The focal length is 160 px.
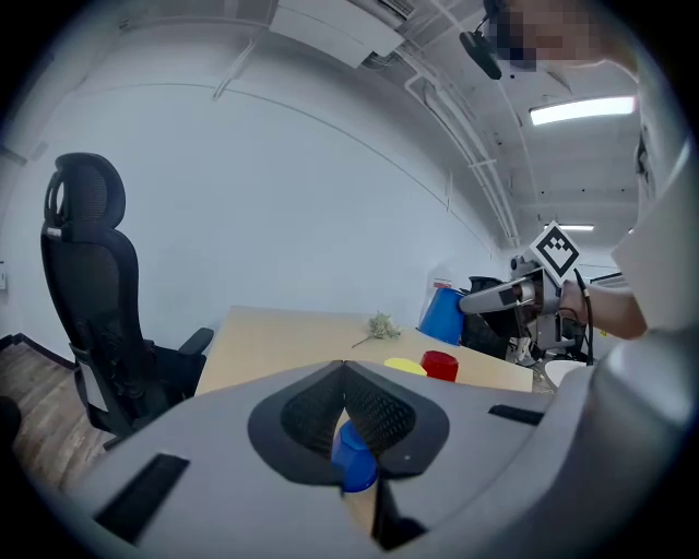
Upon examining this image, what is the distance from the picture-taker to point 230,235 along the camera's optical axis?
0.781m

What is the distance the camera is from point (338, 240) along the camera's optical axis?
1132 millimetres

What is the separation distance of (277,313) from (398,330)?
1.931 feet

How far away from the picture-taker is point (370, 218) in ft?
4.182

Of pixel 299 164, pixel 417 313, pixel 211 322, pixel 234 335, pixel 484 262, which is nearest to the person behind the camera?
pixel 234 335

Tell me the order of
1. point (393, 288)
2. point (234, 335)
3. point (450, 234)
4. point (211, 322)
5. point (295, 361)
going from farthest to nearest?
point (450, 234), point (393, 288), point (211, 322), point (234, 335), point (295, 361)

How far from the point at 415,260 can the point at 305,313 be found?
1255 mm

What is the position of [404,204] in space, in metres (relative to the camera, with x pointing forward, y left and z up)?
(1.482, -0.565, 0.732)

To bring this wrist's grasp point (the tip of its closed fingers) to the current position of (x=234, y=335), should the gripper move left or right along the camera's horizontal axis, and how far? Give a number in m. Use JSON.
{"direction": "left", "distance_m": 0.361}

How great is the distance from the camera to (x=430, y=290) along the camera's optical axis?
175.9cm

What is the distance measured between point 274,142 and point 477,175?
265.3 cm

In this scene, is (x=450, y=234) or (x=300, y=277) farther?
(x=450, y=234)

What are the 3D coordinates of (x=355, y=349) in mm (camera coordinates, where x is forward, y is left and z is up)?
(534, -29, -242)

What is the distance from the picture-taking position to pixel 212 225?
721 millimetres

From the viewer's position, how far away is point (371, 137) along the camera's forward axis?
1225 millimetres

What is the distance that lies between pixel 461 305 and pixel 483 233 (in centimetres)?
392.1

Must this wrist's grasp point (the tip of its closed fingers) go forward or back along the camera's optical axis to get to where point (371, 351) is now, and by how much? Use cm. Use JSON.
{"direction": "forward", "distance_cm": 43.7}

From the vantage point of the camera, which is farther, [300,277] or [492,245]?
[492,245]

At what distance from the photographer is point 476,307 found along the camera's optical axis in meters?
0.183

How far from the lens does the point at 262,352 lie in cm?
39.8

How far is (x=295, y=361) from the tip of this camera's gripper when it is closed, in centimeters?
35.3

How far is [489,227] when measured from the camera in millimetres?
3116

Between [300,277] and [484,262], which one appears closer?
[300,277]

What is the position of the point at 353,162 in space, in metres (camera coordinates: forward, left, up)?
(1.151, -0.051, 0.938)

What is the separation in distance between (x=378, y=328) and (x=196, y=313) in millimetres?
966

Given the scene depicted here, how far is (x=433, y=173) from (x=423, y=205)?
593 millimetres

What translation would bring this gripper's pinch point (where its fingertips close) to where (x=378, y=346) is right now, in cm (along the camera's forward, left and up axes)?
(48.8, -11.3, -20.6)
